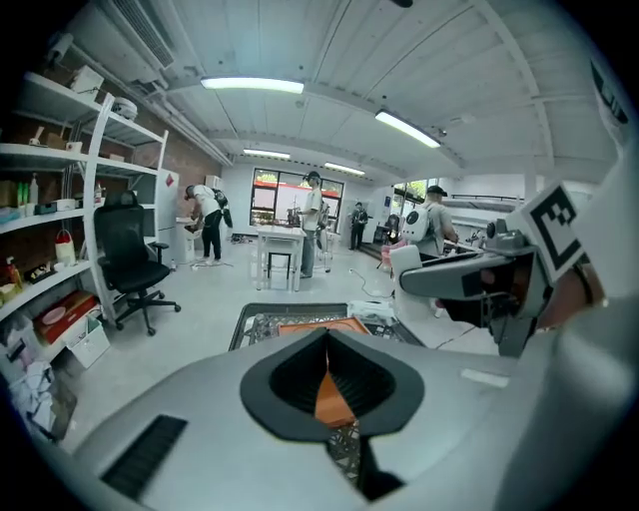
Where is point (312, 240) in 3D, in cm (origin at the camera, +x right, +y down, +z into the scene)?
(-15.7, -20.5, 231.6)

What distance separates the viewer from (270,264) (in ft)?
7.44

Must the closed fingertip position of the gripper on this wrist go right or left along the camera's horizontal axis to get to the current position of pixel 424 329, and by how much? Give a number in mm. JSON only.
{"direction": "right", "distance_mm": 1219}

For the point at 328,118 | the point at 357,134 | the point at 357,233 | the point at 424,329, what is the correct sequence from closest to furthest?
the point at 424,329
the point at 328,118
the point at 357,134
the point at 357,233

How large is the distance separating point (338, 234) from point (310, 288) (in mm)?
3797

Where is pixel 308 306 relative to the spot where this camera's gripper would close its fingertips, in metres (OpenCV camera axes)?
(-0.066, 0.168, 0.488)

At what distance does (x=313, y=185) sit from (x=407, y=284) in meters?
2.26

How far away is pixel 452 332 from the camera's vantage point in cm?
141.6

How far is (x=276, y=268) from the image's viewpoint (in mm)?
2612

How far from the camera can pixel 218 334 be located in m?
1.03

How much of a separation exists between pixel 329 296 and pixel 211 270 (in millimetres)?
1890

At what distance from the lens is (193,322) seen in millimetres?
1052

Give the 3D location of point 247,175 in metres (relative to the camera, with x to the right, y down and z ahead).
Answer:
(-2.632, -2.747, 4.622)

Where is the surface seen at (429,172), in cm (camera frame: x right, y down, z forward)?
(295.1, -222.9, 331.7)

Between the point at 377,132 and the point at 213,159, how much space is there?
14.808 feet

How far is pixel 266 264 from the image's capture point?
2.35m

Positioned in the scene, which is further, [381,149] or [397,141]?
[381,149]

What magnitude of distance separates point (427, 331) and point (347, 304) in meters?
1.58

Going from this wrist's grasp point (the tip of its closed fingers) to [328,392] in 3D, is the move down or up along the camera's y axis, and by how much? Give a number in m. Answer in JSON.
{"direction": "down", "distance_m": 0.244}

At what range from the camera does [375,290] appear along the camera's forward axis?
7.578ft

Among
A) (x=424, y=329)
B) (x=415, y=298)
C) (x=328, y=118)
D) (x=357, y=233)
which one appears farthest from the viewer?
(x=357, y=233)

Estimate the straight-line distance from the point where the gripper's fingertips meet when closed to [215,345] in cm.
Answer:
135.3

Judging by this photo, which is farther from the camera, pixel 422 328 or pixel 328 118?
pixel 328 118

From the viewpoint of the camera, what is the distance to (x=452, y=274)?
102 millimetres

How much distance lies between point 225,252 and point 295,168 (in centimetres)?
369.3

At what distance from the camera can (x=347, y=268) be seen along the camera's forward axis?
3.16 meters

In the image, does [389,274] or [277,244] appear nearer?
[277,244]
